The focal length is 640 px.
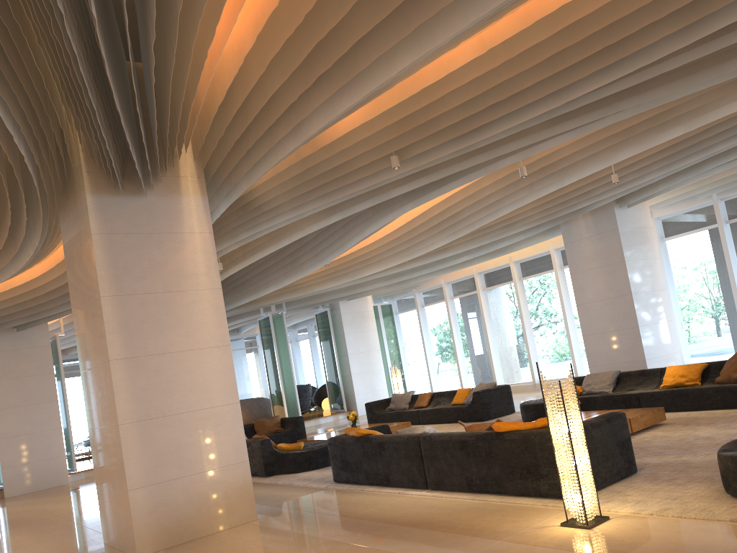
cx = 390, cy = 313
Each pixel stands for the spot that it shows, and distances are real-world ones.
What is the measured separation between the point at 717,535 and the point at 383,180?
522cm

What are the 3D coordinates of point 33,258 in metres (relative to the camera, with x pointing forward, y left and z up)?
(8.91, 4.99, 0.76)

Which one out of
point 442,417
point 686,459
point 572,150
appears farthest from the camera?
point 442,417

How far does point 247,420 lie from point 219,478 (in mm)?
14006

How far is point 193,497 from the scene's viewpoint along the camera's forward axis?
21.0 ft

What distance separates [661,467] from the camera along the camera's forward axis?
5.82 meters

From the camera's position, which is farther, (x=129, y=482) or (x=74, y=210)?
(x=74, y=210)

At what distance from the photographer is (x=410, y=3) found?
435 centimetres

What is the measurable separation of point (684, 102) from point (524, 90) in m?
2.58

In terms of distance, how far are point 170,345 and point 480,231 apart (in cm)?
809

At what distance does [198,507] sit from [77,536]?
2.34 metres

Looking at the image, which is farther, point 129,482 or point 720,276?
point 720,276

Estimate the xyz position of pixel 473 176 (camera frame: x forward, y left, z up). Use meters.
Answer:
(8.19, -1.07, 1.76)

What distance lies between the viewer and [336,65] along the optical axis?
505cm

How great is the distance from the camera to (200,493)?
6440mm

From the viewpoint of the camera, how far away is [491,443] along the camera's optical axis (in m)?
5.85

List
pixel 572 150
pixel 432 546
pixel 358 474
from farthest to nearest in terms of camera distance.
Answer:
pixel 572 150, pixel 358 474, pixel 432 546

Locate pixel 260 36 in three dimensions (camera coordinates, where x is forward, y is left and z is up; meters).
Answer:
(5.06, 1.03, 2.19)

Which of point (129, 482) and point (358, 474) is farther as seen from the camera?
point (358, 474)

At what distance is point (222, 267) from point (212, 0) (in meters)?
7.06

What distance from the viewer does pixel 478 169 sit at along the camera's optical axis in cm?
807

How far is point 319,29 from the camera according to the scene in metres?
4.59

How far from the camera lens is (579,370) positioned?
15.9 m
